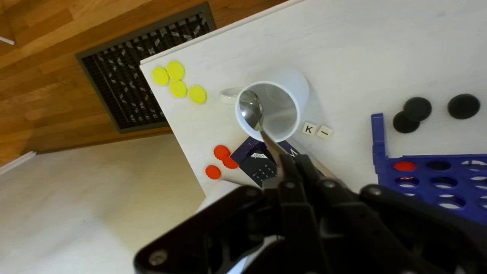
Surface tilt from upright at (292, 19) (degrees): 90
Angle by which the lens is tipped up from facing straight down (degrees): 37
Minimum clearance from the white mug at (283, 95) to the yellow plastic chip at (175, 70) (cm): 7.2
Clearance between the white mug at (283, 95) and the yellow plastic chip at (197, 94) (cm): 3.0
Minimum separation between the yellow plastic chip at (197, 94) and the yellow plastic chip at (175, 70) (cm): 2.1
